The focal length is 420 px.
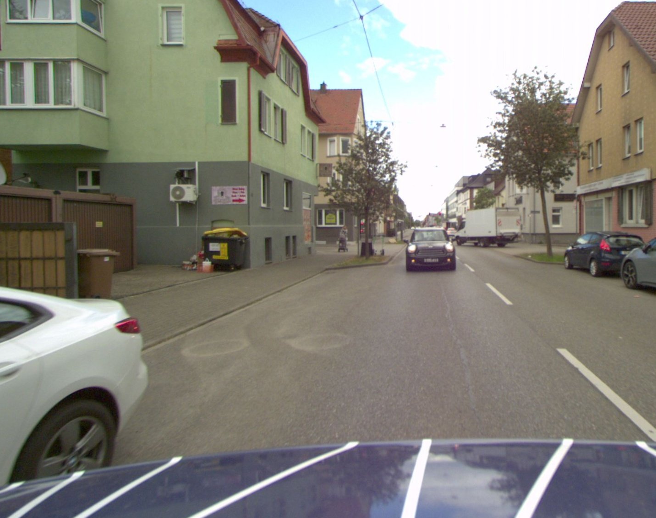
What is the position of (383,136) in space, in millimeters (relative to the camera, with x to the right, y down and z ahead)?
(2633, -5649, 18849)

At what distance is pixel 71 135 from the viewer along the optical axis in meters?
16.0

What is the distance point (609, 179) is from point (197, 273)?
60.9ft

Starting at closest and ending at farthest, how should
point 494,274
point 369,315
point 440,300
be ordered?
point 369,315, point 440,300, point 494,274

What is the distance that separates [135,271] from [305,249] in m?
8.84

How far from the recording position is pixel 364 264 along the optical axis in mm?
18154

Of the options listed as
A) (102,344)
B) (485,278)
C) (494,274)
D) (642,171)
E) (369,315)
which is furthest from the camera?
(642,171)

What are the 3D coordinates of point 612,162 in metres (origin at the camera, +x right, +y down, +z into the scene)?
(14.00, -4.72, 17.77)

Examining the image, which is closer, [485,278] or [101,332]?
[101,332]

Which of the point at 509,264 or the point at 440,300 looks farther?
the point at 509,264

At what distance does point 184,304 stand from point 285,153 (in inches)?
442

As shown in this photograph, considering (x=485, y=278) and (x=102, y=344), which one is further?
(x=485, y=278)

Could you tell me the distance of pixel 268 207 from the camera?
18416 millimetres

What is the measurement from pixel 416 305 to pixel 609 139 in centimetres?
1692

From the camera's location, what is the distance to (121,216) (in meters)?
15.1

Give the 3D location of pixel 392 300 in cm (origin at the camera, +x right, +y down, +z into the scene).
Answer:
(153, 95, 948)

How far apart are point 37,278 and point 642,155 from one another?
19834 mm

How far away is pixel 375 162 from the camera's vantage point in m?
19.1

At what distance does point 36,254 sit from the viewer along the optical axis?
9342 millimetres

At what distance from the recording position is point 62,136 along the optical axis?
635 inches

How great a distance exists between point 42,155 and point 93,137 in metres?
2.44

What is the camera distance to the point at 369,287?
1206 centimetres

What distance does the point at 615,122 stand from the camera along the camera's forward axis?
17329mm
